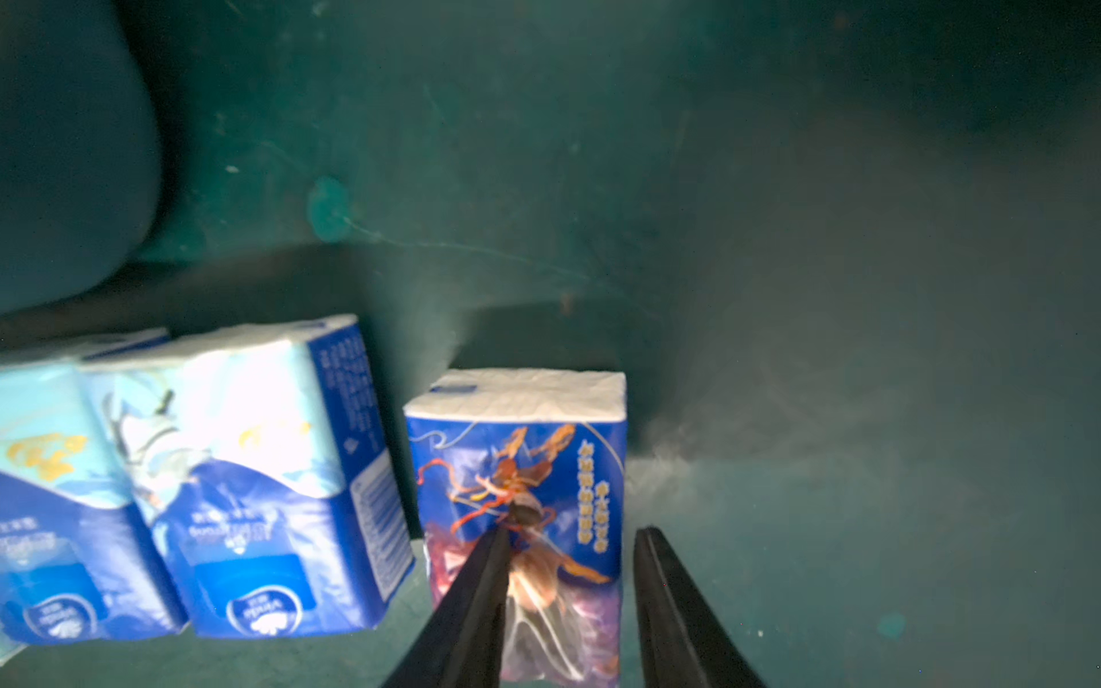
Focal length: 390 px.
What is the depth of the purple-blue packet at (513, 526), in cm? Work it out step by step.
Physical size ≈ 4.6 cm
Endpoints: (421, 524), (621, 530)
Size in the image = √((621 − 421)² + (530 − 524)²) = 200 px
Distance = focal length × physical size / size in the image = 390 × 4.6 / 200 = 9.0 cm
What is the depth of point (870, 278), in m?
0.102
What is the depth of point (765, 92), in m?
0.092
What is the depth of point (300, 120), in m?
0.095
